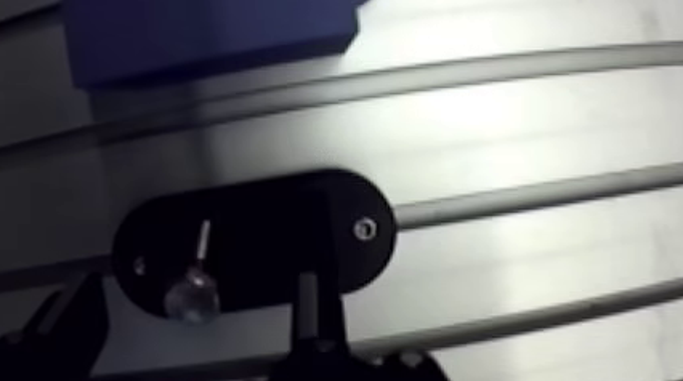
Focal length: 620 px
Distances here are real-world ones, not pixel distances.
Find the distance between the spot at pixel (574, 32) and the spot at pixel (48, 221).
about 21.6cm

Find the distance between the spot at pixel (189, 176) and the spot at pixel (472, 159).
about 10.4cm

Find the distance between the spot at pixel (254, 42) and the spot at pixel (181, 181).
about 9.0cm

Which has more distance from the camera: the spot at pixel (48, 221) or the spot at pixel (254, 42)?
the spot at pixel (48, 221)

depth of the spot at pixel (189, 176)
about 22.1cm

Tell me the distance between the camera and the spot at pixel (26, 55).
about 21.1cm

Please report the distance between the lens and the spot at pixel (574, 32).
about 21.8cm

